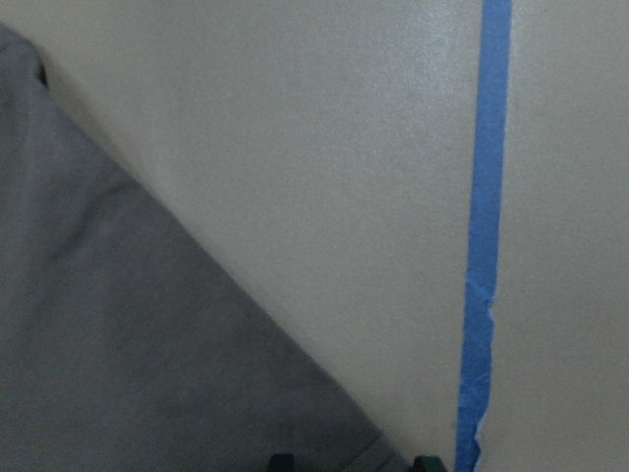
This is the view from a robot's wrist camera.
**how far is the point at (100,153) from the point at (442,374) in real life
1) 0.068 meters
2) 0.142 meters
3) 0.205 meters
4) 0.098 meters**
2

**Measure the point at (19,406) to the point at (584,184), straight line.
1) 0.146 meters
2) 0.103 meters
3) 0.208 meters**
3

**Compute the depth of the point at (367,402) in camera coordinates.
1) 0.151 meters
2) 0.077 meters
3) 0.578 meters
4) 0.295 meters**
1

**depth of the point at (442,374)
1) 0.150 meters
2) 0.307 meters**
1

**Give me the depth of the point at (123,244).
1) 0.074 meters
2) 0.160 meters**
2

